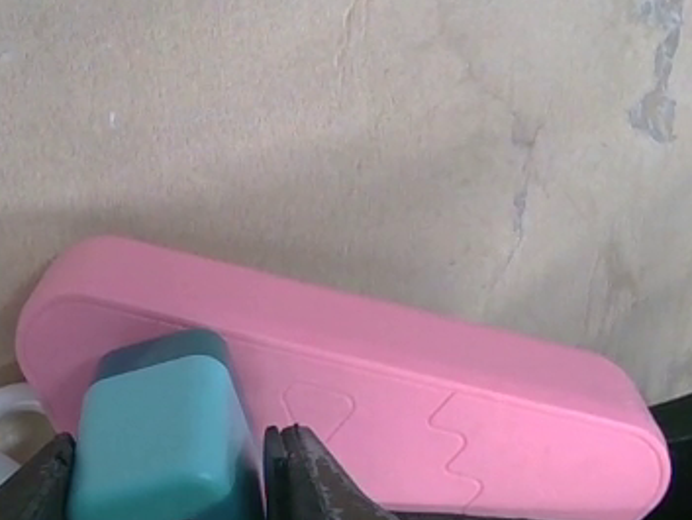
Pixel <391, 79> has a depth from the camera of 9.8 inches.
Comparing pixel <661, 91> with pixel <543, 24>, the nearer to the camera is pixel <543, 24>.
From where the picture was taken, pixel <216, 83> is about 8.3 inches away.
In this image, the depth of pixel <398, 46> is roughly 9.8 inches.
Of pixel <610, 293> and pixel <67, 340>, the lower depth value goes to pixel <67, 340>.
